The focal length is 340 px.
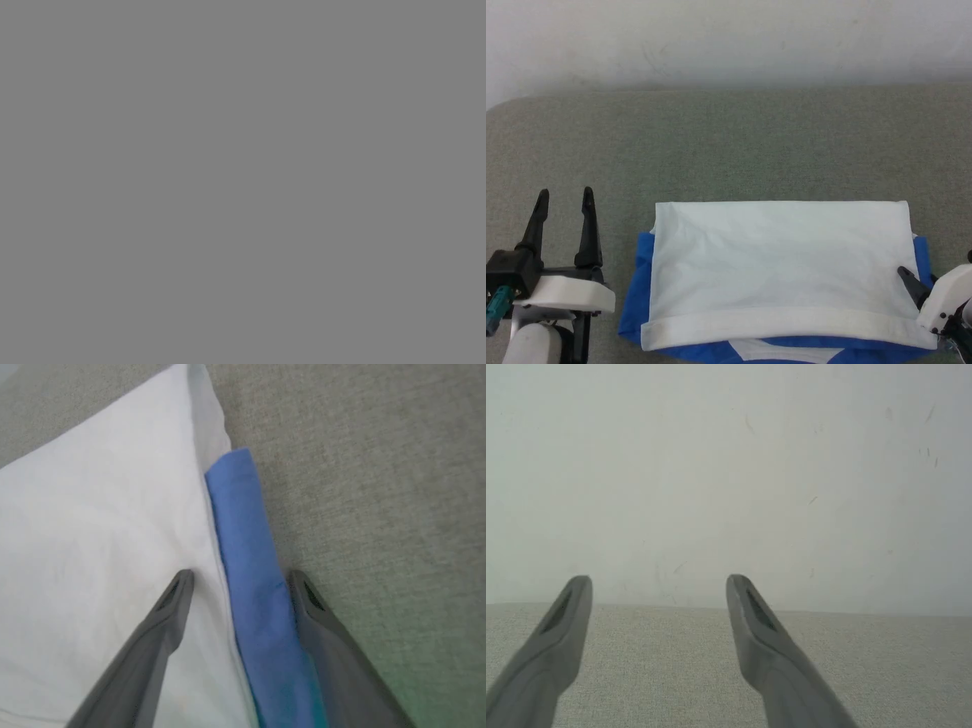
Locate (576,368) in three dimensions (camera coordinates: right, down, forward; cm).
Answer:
(-21.2, -25.0, 45.9)

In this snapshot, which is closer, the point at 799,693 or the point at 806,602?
the point at 799,693

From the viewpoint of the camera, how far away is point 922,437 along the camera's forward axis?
572 millimetres

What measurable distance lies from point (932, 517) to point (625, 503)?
50.7cm

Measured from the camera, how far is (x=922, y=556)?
0.649m

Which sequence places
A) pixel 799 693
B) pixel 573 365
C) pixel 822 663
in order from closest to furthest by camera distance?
pixel 799 693, pixel 822 663, pixel 573 365

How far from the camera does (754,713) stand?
289 millimetres

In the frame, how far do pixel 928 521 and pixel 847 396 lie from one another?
254 mm

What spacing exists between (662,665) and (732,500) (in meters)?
0.307

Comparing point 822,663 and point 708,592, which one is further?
point 708,592

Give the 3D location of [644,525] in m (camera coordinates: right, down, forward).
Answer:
(-0.139, -0.035, 0.558)

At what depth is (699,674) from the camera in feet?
1.074

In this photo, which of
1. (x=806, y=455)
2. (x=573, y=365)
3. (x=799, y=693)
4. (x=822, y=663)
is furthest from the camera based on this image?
(x=806, y=455)

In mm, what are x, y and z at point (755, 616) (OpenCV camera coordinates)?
(7, 19, 92)

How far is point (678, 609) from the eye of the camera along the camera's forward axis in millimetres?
442

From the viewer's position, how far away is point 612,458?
0.511m

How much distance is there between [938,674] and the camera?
374 millimetres

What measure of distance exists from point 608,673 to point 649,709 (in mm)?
62

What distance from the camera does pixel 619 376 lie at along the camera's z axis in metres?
0.473

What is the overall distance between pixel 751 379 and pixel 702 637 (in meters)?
0.364

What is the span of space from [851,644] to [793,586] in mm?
234

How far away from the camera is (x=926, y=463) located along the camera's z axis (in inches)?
23.12

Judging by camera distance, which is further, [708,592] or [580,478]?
[708,592]
